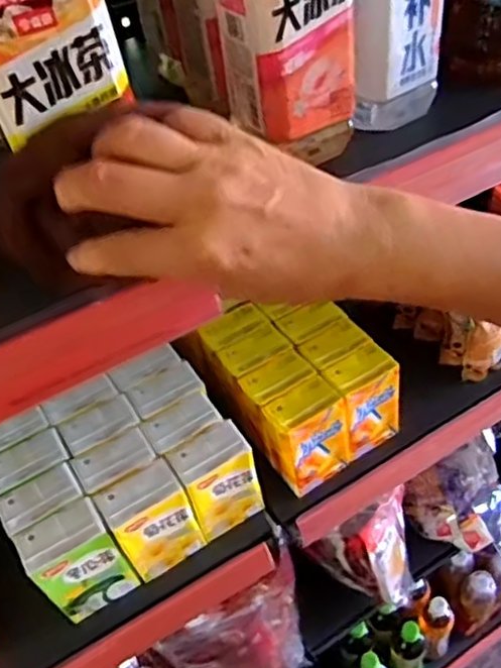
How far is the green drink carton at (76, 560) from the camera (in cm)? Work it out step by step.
Endpoints: (46, 517), (102, 608)
Actual size: about 9.1 cm
Size in pixels = sqrt((102 - 46)^2 + (608 - 517)^2) = 107 px
Focal length: about 660 px
Depth = focal length * actual size / size in pixels = 660 * 9.1 / 107 = 56.1 cm
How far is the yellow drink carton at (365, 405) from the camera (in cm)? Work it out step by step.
Endpoints: (352, 350), (386, 440)
Actual size: about 9.7 cm
Size in pixels = sqrt((386 - 352)^2 + (440 - 350)^2) = 96 px
Depth = focal length * actual size / size in pixels = 660 * 9.7 / 96 = 66.7 cm
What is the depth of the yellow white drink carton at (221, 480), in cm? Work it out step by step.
Endpoints: (196, 434), (241, 523)
Actual size: about 9.1 cm
Size in pixels = sqrt((241 - 196)^2 + (523 - 434)^2) = 100 px
Depth = focal length * actual size / size in pixels = 660 * 9.1 / 100 = 60.1 cm
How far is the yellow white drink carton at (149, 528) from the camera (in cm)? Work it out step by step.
Endpoints: (126, 476), (177, 564)
Actual size: about 8.9 cm
Size in pixels = sqrt((177 - 126)^2 + (564 - 476)^2) = 102 px
Depth = focal length * actual size / size in pixels = 660 * 8.9 / 102 = 57.6 cm
